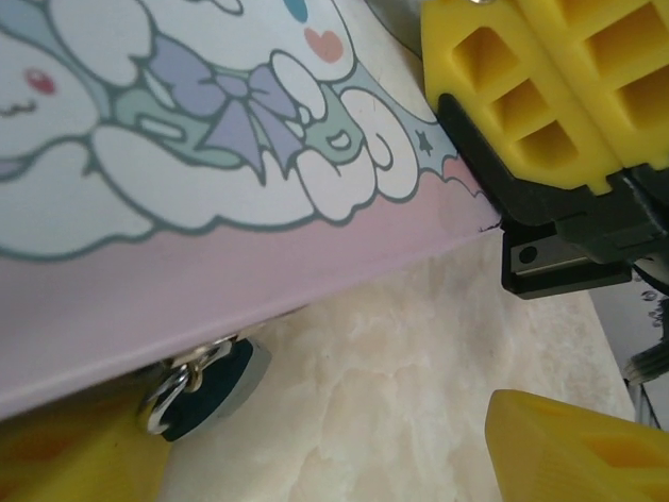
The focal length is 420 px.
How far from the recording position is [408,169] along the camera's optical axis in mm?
78

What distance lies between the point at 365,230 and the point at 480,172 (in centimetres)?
4.6

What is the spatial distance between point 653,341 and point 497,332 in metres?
0.377

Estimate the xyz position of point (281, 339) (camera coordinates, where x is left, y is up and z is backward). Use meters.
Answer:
(0.018, -0.030, -0.140)

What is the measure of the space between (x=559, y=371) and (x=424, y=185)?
31.2 centimetres

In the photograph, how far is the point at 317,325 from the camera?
15.3 cm

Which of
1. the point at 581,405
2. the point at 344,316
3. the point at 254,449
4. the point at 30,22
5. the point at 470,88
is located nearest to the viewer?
the point at 30,22

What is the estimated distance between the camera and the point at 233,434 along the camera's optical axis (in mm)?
117

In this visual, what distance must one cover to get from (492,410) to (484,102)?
66 millimetres

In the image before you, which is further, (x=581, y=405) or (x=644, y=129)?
(x=581, y=405)

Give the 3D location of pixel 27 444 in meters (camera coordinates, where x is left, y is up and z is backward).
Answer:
(0.052, -0.032, -0.068)

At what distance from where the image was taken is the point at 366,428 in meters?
0.156

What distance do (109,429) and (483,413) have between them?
0.201 metres

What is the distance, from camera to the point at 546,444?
71 mm

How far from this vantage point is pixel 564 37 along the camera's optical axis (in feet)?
0.232

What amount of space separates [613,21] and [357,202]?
5.0cm

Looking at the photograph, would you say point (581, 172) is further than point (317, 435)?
No

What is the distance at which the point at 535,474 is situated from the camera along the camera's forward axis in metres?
0.074

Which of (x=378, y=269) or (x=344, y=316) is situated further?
(x=344, y=316)

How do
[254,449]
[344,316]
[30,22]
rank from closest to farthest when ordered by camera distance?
[30,22] < [254,449] < [344,316]

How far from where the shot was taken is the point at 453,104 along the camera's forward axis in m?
0.089

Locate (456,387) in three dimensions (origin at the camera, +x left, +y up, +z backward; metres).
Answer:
(-0.062, -0.069, -0.211)

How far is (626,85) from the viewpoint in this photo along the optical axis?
0.076m
